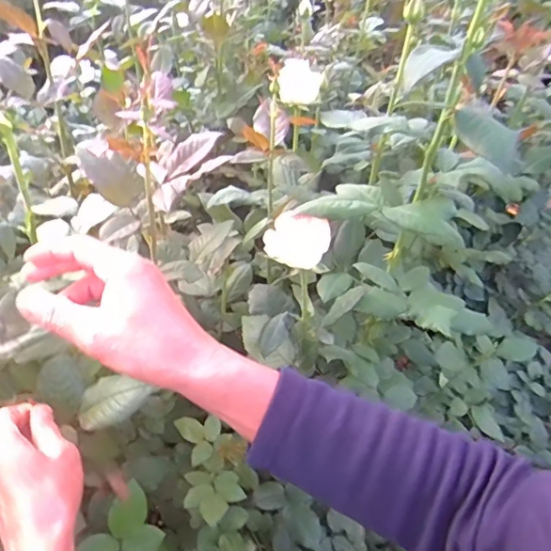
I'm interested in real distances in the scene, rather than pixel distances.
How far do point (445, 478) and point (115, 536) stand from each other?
0.368m

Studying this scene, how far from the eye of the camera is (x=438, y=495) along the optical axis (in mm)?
359

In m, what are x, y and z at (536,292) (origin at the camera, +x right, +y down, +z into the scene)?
(0.581, 0.039, 1.181)

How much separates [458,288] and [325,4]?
872mm

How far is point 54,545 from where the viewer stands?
1.170ft

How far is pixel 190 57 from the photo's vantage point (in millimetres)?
1133

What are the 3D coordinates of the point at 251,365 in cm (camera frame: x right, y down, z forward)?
(-1.6, 6.1, 36.1)

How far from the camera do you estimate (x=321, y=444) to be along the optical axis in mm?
358

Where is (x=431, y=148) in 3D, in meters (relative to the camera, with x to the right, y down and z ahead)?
(0.149, -0.122, 0.506)

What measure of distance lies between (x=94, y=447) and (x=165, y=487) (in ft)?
0.328

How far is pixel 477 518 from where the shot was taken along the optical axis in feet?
1.149

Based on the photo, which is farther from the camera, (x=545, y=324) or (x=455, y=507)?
(x=545, y=324)

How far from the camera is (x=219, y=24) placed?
0.849 m

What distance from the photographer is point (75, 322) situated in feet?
1.130

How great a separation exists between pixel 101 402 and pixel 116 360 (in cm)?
16.1

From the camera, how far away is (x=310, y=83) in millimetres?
704

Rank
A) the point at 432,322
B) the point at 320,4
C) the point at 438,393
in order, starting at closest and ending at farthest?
the point at 432,322, the point at 438,393, the point at 320,4

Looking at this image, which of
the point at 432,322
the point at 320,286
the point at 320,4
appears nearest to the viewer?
the point at 432,322

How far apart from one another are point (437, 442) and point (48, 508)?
278mm

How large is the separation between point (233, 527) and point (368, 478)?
41.8cm

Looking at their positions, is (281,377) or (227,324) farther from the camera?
(227,324)

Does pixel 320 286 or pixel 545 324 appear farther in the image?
pixel 545 324

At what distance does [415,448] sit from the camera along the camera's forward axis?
37.3cm
